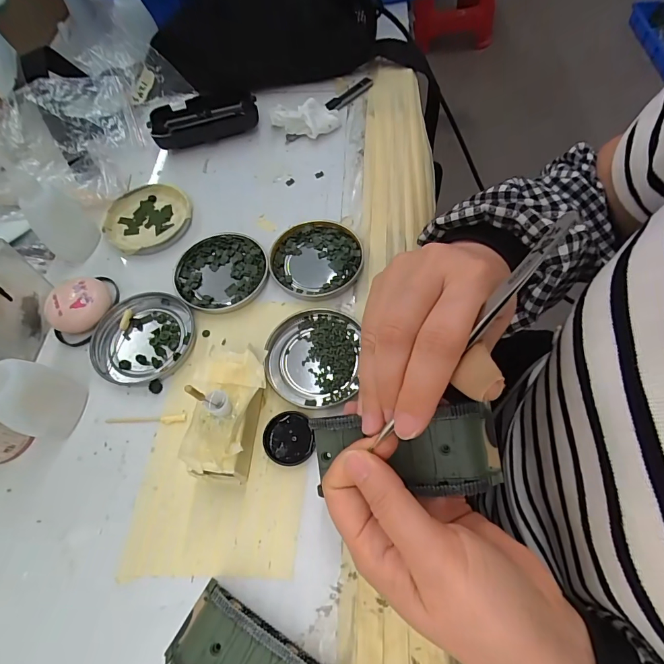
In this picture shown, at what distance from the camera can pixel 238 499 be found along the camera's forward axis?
0.260m

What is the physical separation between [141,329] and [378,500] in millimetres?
246

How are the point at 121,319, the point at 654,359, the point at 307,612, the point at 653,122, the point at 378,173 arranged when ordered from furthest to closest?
the point at 378,173 → the point at 121,319 → the point at 653,122 → the point at 307,612 → the point at 654,359

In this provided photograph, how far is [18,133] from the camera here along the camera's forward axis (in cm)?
43.0

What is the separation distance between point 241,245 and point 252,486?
0.203 m

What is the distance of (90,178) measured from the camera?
0.398 metres

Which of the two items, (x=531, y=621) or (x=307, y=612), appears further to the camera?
(x=307, y=612)

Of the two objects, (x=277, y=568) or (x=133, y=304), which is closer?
(x=277, y=568)

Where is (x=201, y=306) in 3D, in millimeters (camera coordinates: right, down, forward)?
(-107, -21, 327)

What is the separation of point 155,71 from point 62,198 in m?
0.218

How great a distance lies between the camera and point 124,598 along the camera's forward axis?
23.7 cm

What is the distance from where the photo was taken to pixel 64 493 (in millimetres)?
268

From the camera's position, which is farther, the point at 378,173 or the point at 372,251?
the point at 378,173

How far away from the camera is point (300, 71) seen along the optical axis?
1.527ft

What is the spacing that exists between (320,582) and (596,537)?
0.149 meters

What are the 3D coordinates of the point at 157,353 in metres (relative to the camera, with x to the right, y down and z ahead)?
(-0.137, 0.017, 0.313)

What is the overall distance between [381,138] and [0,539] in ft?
1.486

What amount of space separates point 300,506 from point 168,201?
1.022 ft

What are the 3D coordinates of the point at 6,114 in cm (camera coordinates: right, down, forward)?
(-35.2, -23.5, 43.1)

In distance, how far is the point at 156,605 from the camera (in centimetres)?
23.5

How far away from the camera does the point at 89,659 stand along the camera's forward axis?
0.223 metres

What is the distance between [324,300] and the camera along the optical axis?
329 millimetres

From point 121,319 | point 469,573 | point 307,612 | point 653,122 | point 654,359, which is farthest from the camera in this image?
point 121,319
